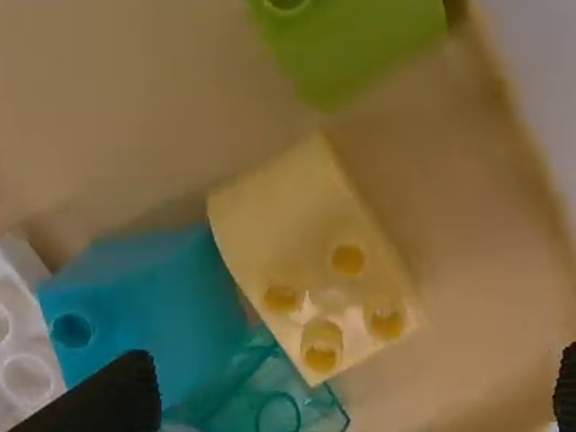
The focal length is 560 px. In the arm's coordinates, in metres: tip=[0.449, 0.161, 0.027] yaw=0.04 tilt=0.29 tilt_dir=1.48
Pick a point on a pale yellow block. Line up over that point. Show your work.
Pale yellow block: at (295, 242)
Going straight down, the gripper lands at: (354, 307)
Error right in the image ≈ -0.012 m
Error up in the image ≈ 0.016 m
Image right, in the arm's axes = (cos(yaw), sin(yaw)) = (cos(0.04), sin(0.04)) = (0.999, 0.040)
Image up, in the arm's axes = (-sin(yaw), cos(yaw)) = (-0.040, 0.999)
Move = error right × image right + error up × image up = -0.012 × (0.999, 0.040) + 0.016 × (-0.040, 0.999) = (-0.013, 0.016) m
New position = tip + move = (0.449, 0.161) + (-0.013, 0.016) = (0.436, 0.177) m
Length of the move = √((-0.013)² + 0.016²) = 0.021 m
Lined up before moving (within 0.02 m)? 0.021 ≥ 0.02, so no
